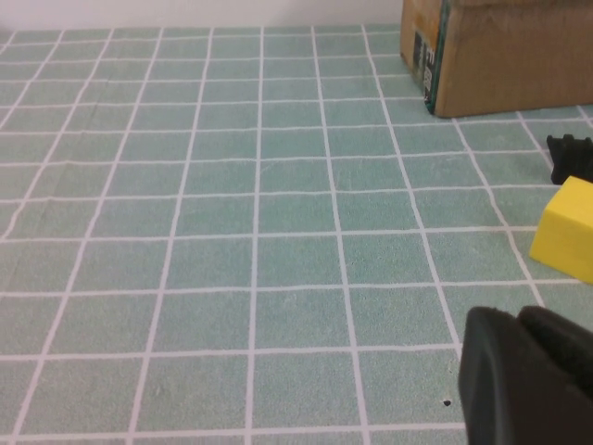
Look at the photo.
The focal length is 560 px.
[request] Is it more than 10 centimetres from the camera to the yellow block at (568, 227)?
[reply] yes
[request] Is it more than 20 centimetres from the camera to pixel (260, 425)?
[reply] yes
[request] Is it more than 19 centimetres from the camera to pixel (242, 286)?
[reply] yes
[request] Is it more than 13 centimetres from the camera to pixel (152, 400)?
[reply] yes
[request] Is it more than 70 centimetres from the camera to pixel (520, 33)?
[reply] no
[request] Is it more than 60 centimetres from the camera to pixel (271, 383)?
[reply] no
